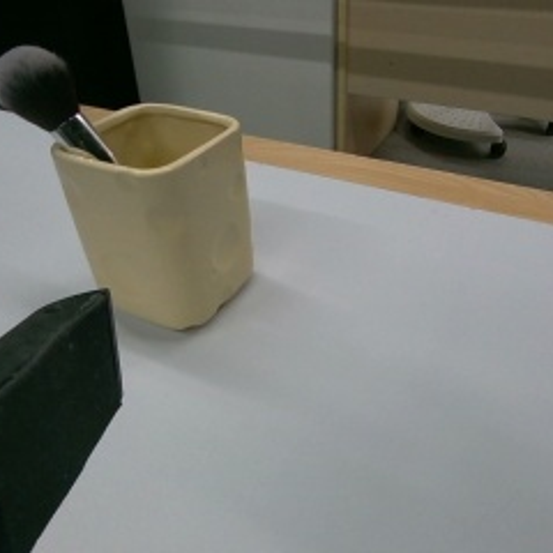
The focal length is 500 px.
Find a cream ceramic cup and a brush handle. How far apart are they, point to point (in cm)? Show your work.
Cream ceramic cup: pixel (157, 206), depth ≈ 24.1 cm
Brush handle: pixel (77, 134), depth ≈ 25.3 cm
Offset across the image ≈ 5.9 cm
Depth offset = 25.3 - 24.1 = 1.2 cm
Straight-line distance = √(offset across the image² + depth offset²) = √(5.9² + 1.2²) = 6.0 cm
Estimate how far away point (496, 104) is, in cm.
134.3
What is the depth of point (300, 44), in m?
1.450
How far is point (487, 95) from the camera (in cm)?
134.0
